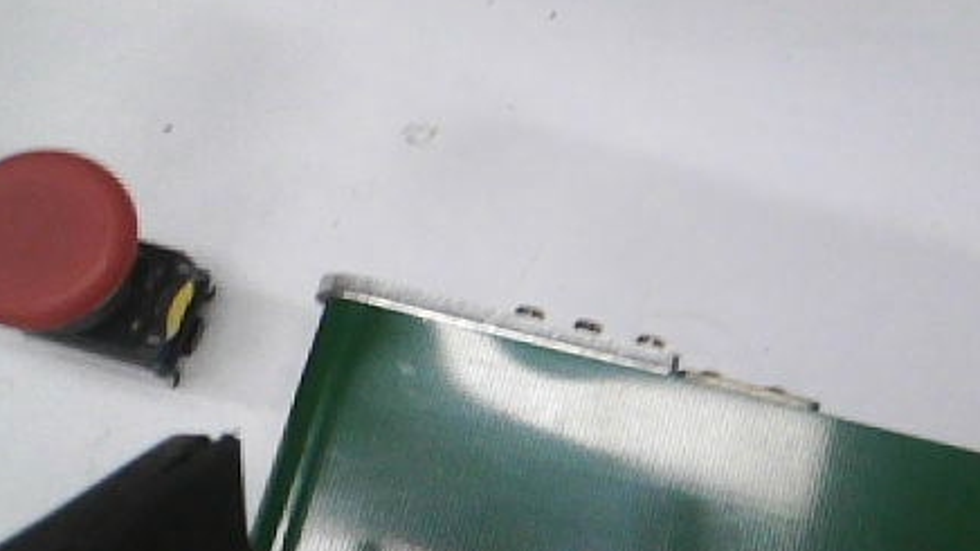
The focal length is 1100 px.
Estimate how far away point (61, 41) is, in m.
0.32
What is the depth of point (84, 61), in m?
0.32
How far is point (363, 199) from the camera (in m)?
0.32
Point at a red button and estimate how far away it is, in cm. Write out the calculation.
Location: (43, 230)
Edges: (39, 151), (39, 329)
Size in pixels = 329 - 151 = 178 px
Actual size: about 3.8 cm
Distance = focal length * actual size / size in pixels = 1100 * 3.8 / 178 = 23.5 cm
